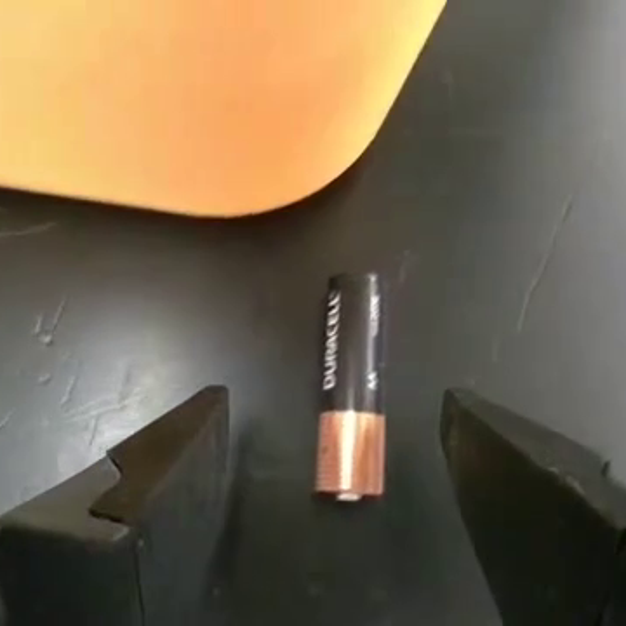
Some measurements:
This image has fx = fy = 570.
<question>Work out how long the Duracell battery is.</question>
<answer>5.4 centimeters</answer>
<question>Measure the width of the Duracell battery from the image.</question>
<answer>1.4 centimeters</answer>
